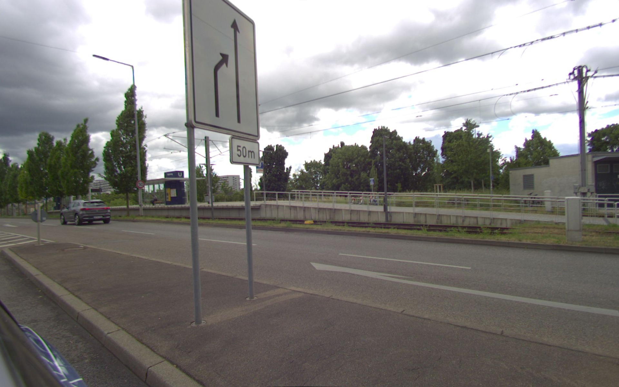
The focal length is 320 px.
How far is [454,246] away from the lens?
8.91 metres

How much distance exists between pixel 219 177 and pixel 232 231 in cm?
4092

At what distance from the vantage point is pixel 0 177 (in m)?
56.6

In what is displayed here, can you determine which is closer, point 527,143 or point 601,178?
point 601,178

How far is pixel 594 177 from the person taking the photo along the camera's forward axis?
22359 mm

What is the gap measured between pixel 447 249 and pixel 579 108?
17.6 meters

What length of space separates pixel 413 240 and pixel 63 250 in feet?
33.3

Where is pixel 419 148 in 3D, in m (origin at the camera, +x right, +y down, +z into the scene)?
(17.15, -6.43, 48.03)

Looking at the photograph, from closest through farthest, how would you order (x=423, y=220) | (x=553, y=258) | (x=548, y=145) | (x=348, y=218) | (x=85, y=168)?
(x=553, y=258)
(x=423, y=220)
(x=348, y=218)
(x=85, y=168)
(x=548, y=145)

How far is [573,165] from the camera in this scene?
2387cm

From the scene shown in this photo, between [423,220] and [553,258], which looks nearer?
[553,258]

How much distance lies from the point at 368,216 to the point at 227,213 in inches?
500

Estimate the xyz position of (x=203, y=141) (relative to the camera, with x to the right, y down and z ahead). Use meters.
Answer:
(-9.76, -4.77, 31.00)

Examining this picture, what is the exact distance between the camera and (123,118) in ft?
84.3

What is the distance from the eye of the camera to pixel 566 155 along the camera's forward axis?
79.9 feet

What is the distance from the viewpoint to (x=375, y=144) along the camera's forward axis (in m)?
43.2

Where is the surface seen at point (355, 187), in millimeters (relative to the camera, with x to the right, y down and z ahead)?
(6889, -613, 43686)

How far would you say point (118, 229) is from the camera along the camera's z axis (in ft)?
56.1

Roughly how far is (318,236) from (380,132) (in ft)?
121

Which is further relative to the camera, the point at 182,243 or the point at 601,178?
the point at 601,178

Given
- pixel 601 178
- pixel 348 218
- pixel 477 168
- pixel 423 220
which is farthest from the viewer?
pixel 477 168

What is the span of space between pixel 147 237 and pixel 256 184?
52.0 meters

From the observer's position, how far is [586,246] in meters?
7.76
